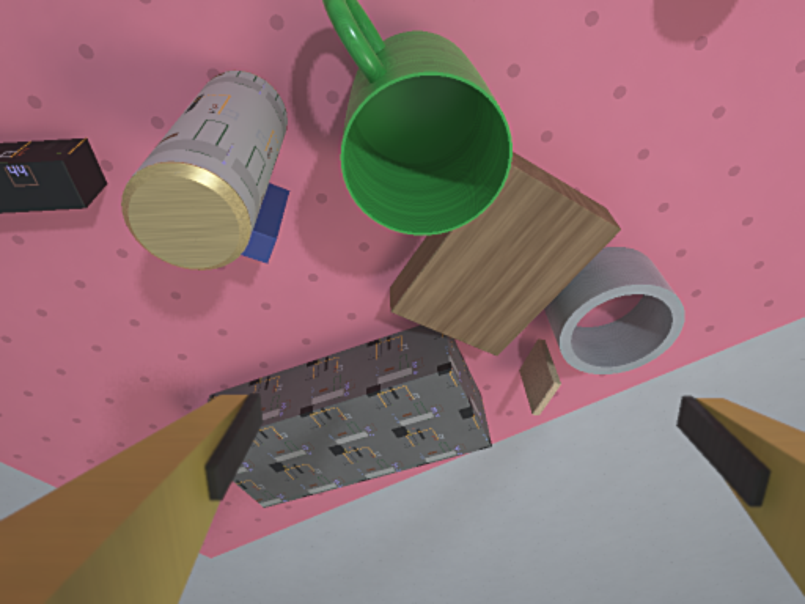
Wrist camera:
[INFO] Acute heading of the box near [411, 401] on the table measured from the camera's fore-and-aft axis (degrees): 71 deg
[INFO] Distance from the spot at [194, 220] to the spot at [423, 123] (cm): 16.6 centimetres
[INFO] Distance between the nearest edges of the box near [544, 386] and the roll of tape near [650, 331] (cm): 1.7 centimetres
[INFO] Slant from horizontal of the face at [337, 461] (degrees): 0 deg
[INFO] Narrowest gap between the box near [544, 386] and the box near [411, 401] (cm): 4.3 centimetres
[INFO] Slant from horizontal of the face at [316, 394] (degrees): 90 deg
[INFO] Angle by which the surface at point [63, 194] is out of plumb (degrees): 90 deg
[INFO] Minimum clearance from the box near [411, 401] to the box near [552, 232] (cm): 0.5 centimetres
